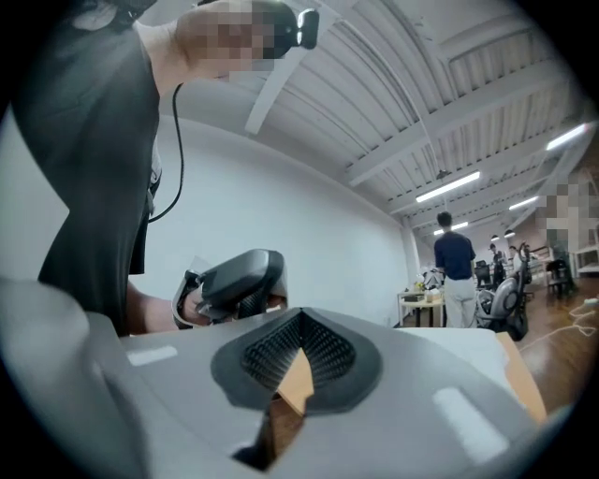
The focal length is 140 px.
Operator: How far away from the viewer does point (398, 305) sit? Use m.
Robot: 2.621 metres.
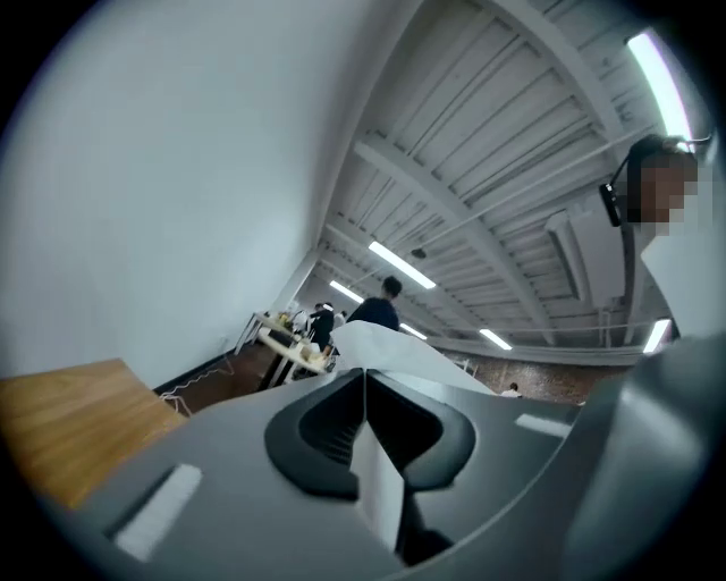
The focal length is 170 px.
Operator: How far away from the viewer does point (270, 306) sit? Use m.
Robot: 3.311 metres.
